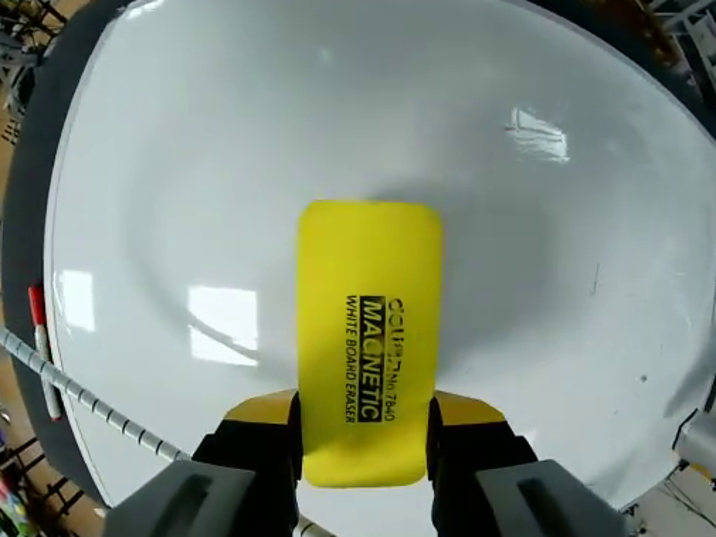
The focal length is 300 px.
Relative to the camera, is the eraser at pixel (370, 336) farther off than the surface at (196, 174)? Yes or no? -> No
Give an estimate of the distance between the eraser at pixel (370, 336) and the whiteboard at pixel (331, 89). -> Roughly 145 millimeters
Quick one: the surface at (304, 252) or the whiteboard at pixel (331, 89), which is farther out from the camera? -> The whiteboard at pixel (331, 89)
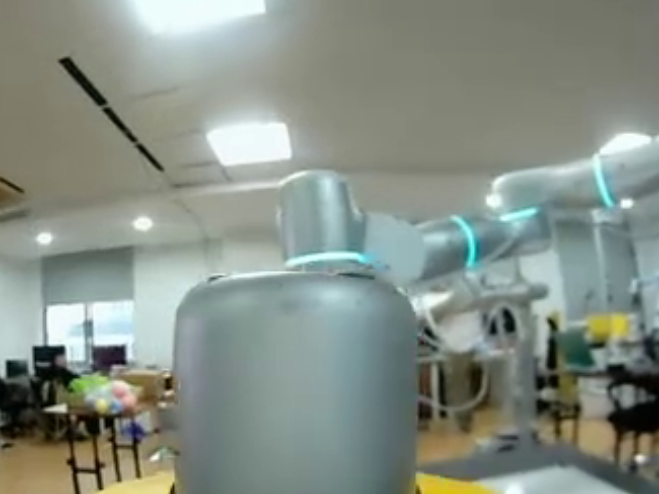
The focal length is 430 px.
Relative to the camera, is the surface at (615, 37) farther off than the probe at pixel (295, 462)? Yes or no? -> Yes
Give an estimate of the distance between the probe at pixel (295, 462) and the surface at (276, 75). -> Roughly 2760 millimeters
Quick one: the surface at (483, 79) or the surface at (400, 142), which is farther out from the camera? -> The surface at (400, 142)
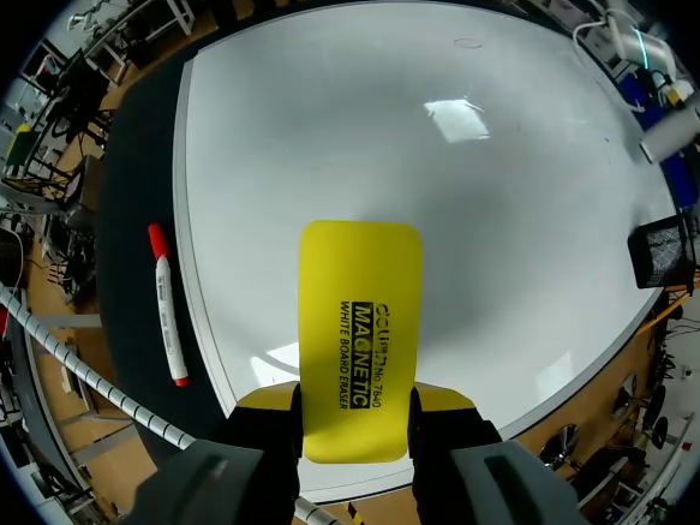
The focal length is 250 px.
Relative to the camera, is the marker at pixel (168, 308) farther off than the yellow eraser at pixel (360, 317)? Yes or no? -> Yes
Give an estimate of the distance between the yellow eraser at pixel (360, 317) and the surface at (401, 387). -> Roughly 32 millimeters
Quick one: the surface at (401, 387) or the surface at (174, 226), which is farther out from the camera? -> The surface at (174, 226)
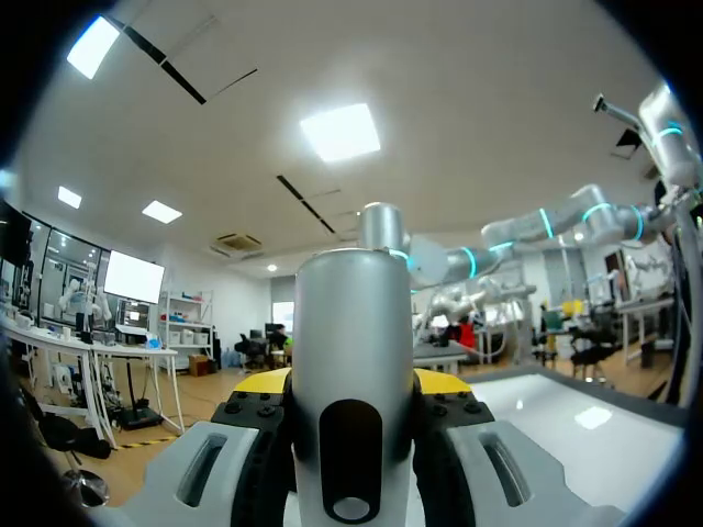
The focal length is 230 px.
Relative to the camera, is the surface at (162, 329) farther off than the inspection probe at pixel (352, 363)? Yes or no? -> Yes
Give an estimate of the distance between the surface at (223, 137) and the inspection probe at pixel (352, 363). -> Roughly 2445 millimeters
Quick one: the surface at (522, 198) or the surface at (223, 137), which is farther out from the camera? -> The surface at (522, 198)
